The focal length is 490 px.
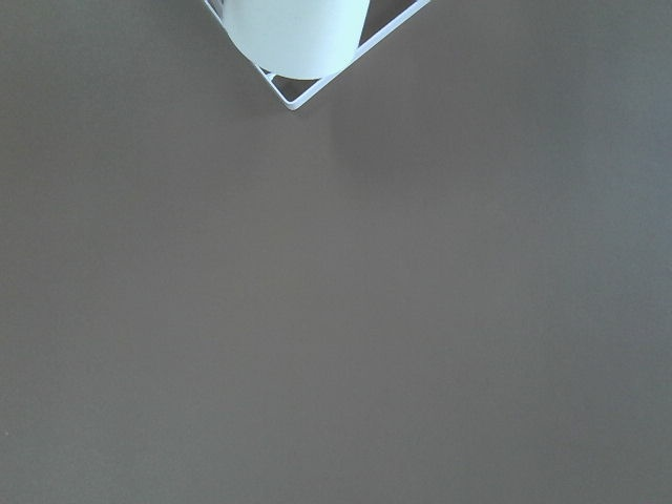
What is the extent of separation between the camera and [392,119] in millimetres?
347

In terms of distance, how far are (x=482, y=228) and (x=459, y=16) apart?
152 mm

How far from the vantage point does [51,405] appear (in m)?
0.350

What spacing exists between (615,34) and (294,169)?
0.247 m

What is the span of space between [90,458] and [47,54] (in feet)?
0.964

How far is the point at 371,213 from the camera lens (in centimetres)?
34.7

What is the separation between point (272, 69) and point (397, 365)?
212 mm

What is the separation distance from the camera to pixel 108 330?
0.350 metres

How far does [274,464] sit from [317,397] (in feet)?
0.186

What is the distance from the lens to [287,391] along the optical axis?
0.347m

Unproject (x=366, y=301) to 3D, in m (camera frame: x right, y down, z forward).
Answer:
(0.022, 0.033, 0.346)

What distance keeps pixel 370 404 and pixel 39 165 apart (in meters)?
0.293

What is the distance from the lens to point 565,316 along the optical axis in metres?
0.344

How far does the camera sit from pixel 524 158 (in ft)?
1.132

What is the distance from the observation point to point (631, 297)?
1.126 feet

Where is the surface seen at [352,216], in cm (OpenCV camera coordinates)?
(1.1, -2.7, 34.7)

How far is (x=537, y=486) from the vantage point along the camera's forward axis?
13.52 inches

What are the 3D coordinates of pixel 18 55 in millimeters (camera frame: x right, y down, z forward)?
(-232, -145, 353)
